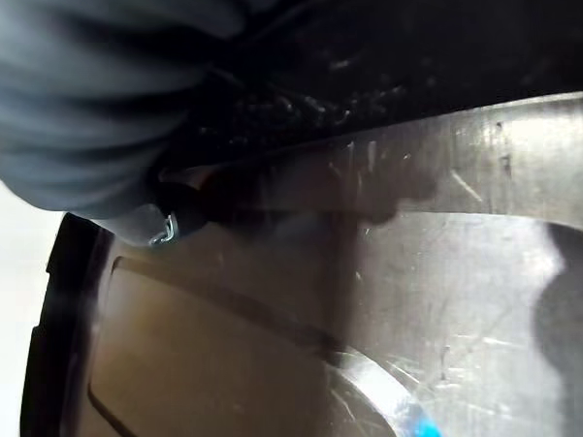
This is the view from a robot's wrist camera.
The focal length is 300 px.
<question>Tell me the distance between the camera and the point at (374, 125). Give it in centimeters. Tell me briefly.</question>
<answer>Roughly 8.4 cm from the viewpoint.</answer>
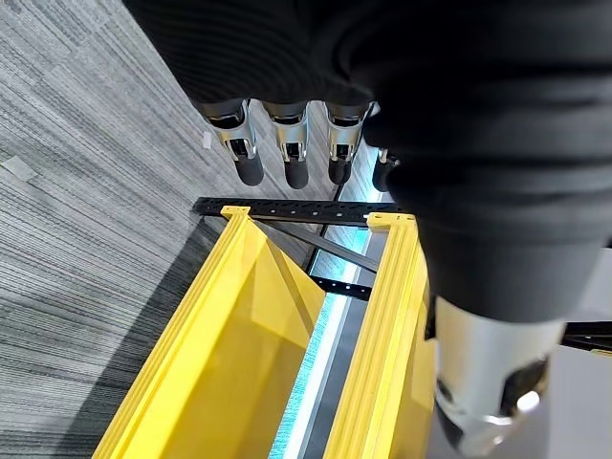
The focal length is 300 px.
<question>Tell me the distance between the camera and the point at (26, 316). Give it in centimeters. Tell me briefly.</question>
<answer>Roughly 46.2 cm from the viewpoint.</answer>
